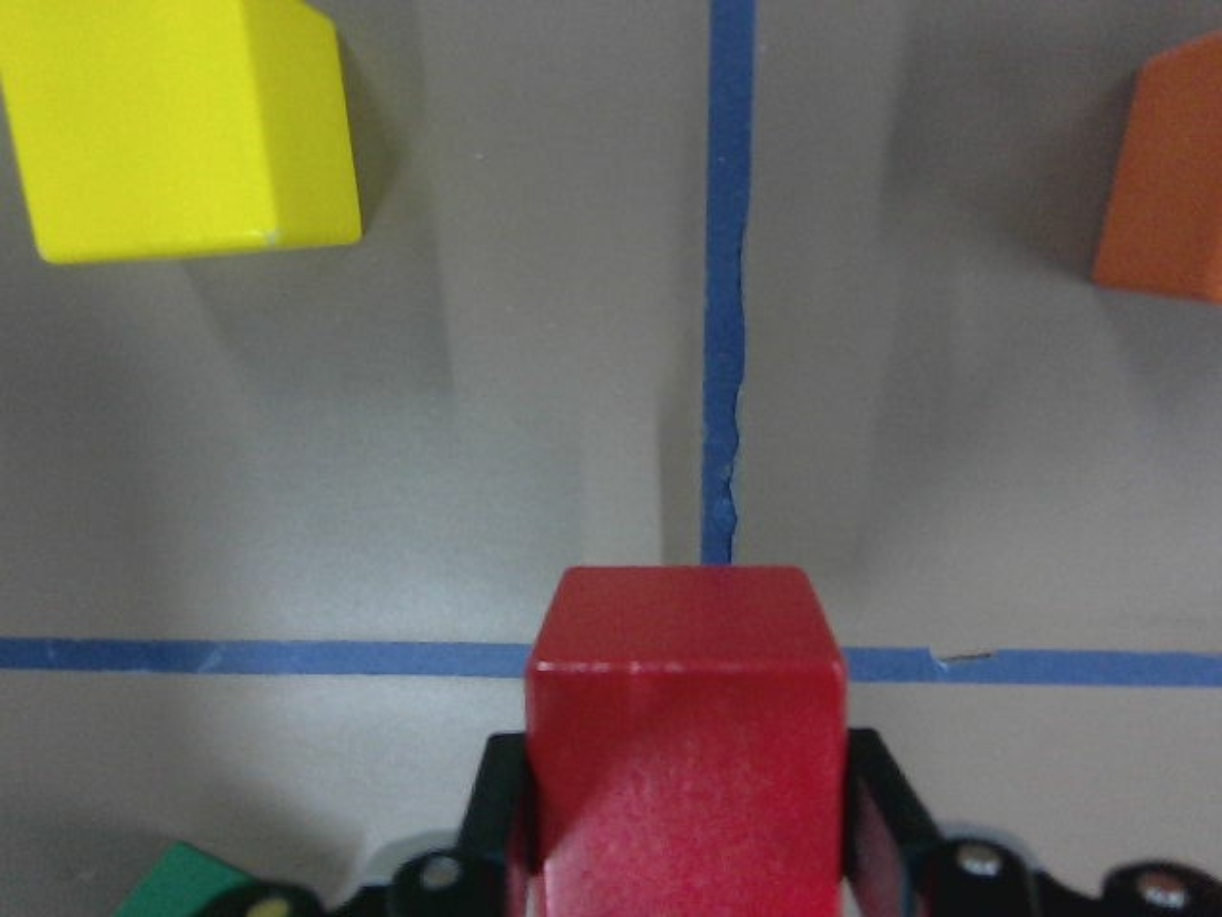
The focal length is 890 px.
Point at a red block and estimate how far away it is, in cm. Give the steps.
Position in the image: (684, 686)
Edges: (527, 742), (844, 742)
Size in pixels = 844 - 527 = 317 px
Physical size ~ 5.0 cm
Depth = focal length * physical size / size in pixels = 890 * 5.0 / 317 = 14.0 cm
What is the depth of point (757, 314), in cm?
21.1
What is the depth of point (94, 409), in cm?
23.0
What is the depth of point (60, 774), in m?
0.259
